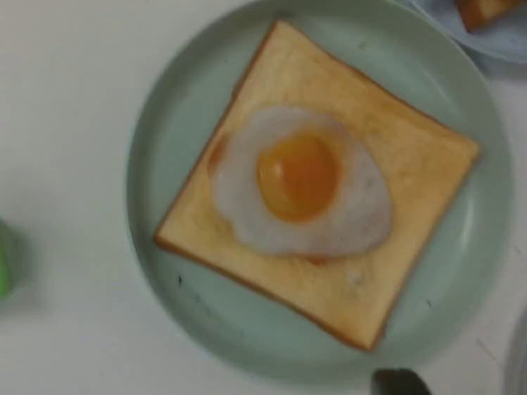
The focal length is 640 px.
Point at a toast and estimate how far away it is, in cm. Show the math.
Position in the image: (341, 291)
Edges: (214, 129), (423, 245)
Size in the image = sqrt((423 - 214)^2 + (245 - 129)^2) = 239 px
Real size: about 11.1 cm
Distance = focal length * real size / size in the image = 640 * 11.1 / 239 = 29.7 cm
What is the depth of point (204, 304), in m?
0.294
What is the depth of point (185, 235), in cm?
27.1
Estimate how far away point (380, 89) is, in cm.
28.9
